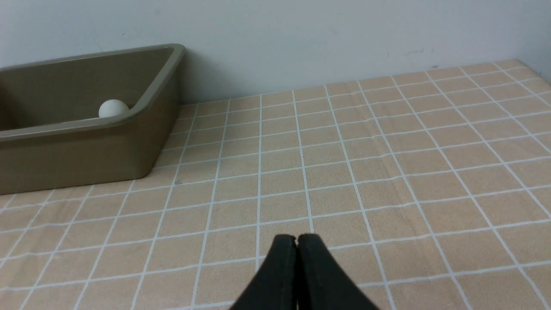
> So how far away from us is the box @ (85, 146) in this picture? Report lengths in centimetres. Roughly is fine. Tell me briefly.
It's 39 cm away.
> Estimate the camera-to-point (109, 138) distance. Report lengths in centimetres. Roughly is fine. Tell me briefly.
Looks like 39 cm.
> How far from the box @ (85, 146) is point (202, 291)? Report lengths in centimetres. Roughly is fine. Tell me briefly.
Best guess: 20 cm.
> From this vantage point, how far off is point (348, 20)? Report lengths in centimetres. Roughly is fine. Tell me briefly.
The camera is 52 cm from point (348, 20).
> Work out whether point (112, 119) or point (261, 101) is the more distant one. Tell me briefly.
Point (261, 101) is more distant.
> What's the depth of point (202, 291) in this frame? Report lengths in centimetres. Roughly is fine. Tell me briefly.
That's 30 cm.
